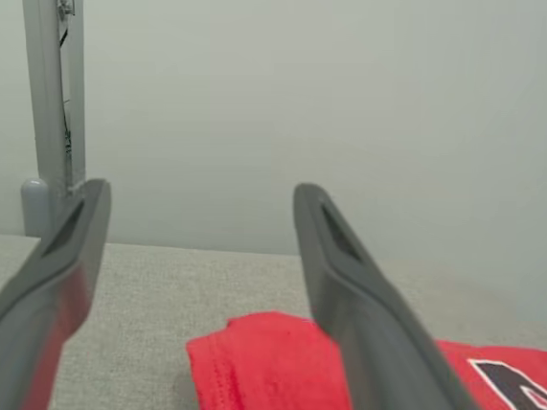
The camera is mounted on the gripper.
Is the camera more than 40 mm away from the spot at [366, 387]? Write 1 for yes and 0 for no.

1

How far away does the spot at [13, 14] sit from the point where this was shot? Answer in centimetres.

~47.7 cm

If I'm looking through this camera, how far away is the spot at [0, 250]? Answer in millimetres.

~336 mm

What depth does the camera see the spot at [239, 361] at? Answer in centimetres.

~22.9 cm

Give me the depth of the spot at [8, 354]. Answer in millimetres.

~62 mm

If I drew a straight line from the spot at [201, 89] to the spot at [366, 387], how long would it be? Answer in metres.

~0.523 m

